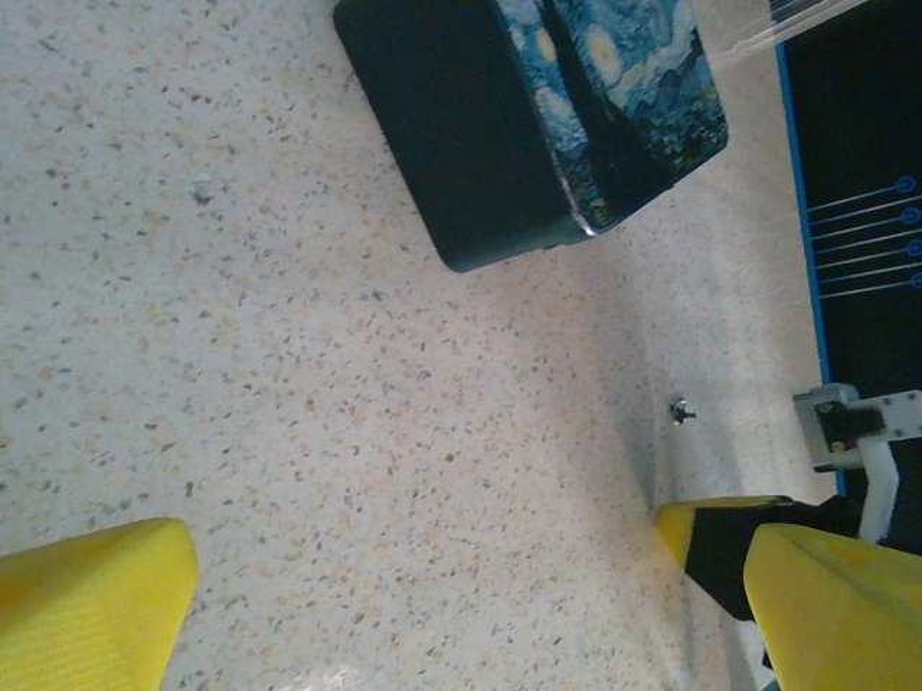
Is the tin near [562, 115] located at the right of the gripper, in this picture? yes
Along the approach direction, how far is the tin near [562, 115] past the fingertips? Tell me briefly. Looking down the gripper's axis, the fingertips are behind the tin near [562, 115] by 145 mm.
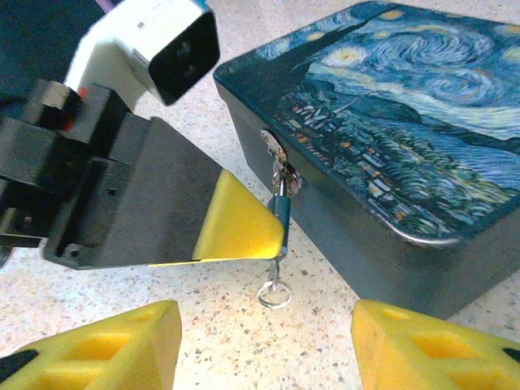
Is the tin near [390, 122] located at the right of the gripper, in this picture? yes
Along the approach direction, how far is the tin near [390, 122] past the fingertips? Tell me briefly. Looking down the gripper's axis, the fingertips are behind the tin near [390, 122] by 57 mm.
